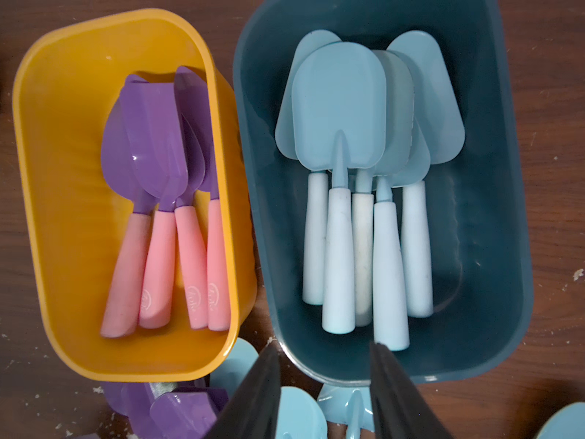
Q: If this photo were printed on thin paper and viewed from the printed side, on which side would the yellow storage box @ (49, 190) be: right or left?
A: left
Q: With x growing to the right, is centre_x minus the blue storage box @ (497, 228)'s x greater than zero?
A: no
